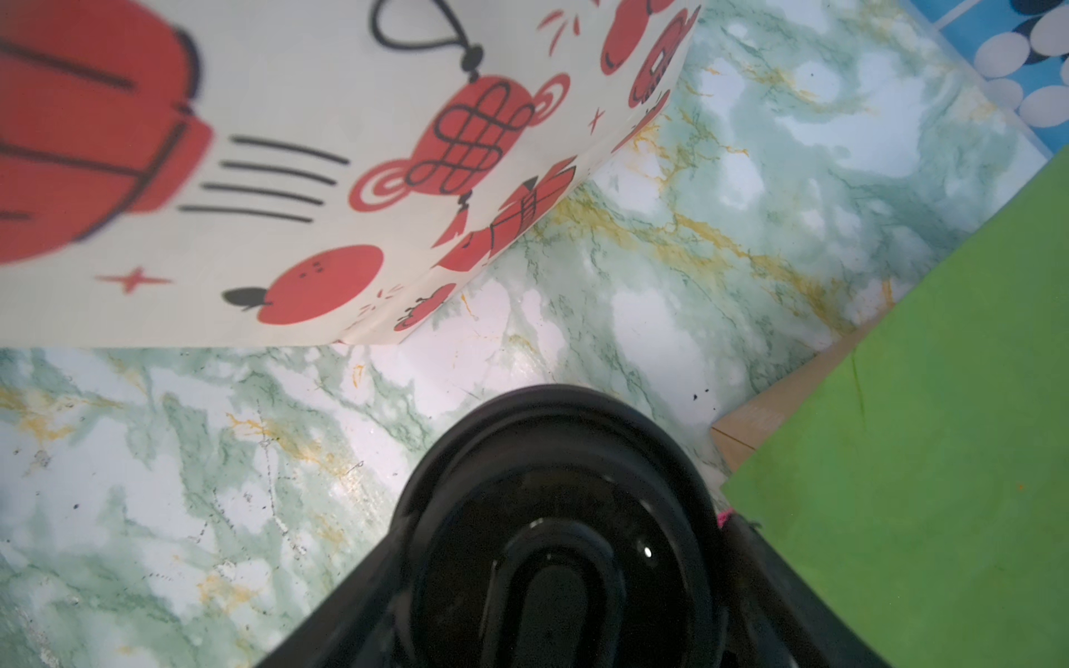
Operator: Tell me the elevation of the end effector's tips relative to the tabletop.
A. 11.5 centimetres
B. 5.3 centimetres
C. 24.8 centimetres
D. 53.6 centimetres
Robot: A
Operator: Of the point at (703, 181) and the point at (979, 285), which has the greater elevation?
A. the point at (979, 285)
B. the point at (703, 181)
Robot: A
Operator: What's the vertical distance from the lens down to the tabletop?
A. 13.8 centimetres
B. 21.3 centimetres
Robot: B
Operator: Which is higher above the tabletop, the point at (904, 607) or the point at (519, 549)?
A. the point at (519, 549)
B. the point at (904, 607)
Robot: A
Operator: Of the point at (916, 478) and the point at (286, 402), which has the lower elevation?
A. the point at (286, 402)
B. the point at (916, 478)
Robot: A
